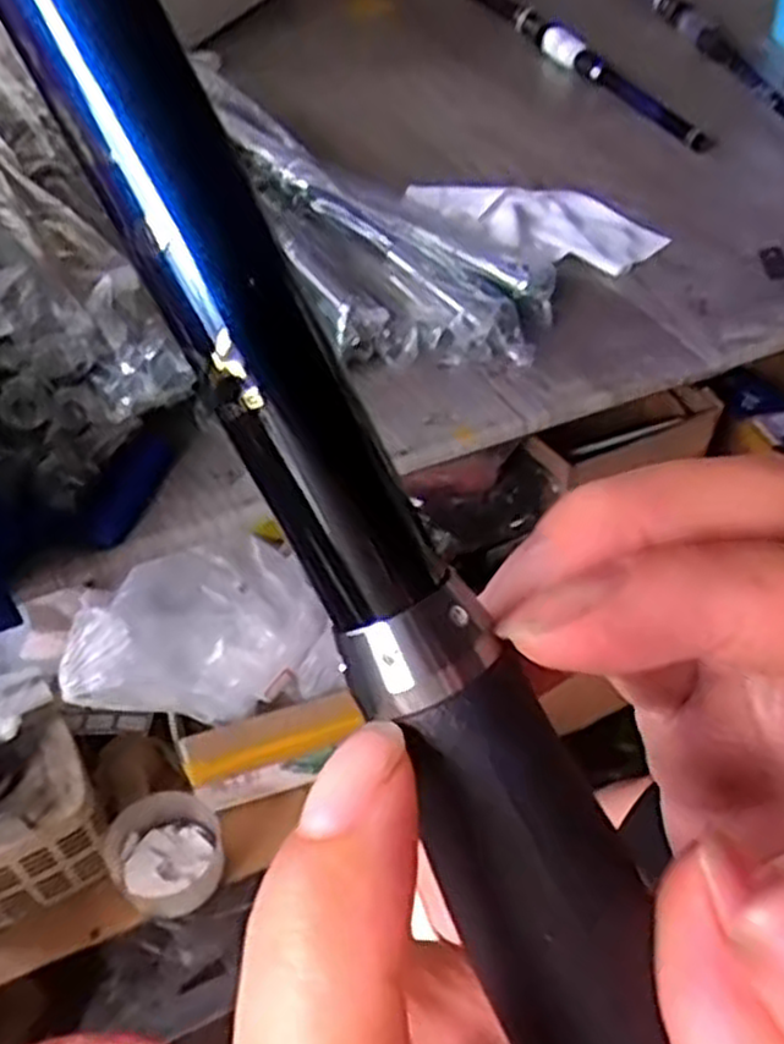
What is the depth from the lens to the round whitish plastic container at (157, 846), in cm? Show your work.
Opposite edges: (164, 791), (164, 918)
True size across the view ≈ 13.8 cm
Apparent size = 918 − 791 = 127 px
Focal length ≈ 910 px
Depth = focal length × true size / apparent size = 910 × 13.8 / 127 = 98.9 cm
